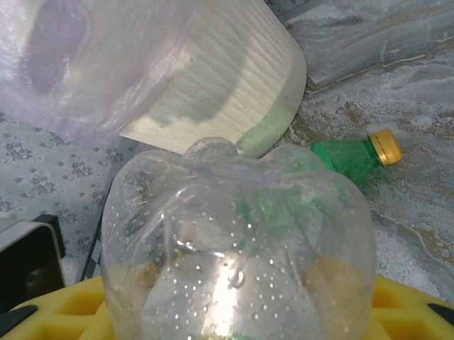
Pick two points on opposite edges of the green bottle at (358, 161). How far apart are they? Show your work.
True span: about 4.1 cm
Edge pixels: (354, 140), (362, 183)
Apparent span = sqrt((362 - 354)^2 + (183 - 140)^2) = 44 px
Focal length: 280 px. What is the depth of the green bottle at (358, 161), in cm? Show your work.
Distance from the camera = focal length * true span / apparent span = 280 * 4.1 / 44 = 26.1 cm
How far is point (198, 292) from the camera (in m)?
0.057
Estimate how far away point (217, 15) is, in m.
0.243
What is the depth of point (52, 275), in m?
0.121
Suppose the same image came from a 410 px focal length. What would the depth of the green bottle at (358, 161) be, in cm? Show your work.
Distance from the camera = focal length * true span / apparent span = 410 * 4.1 / 44 = 38.2 cm
